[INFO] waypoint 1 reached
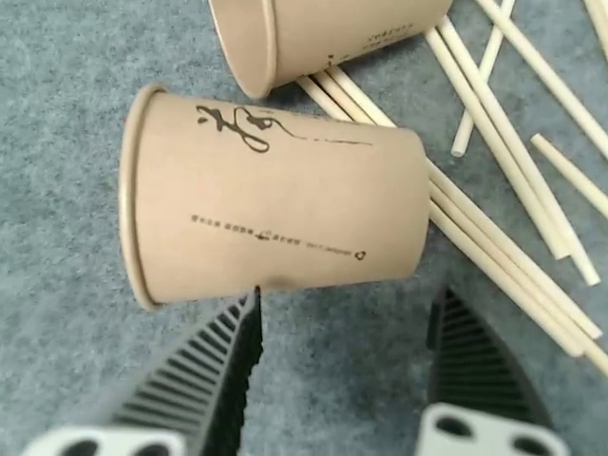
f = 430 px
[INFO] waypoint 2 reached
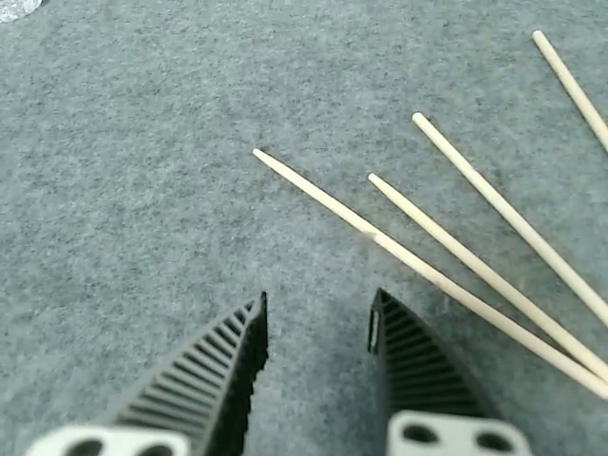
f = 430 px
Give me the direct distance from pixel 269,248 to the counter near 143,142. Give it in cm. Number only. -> 11
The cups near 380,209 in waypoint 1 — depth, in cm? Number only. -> 13
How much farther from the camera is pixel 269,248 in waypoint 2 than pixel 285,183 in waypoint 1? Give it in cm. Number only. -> 9
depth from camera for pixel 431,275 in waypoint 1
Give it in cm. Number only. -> 17
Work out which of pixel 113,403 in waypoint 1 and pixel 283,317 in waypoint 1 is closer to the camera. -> pixel 113,403 in waypoint 1
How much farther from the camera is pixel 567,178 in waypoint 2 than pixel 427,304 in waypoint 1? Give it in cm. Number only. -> 4
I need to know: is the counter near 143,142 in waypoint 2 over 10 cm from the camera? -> yes
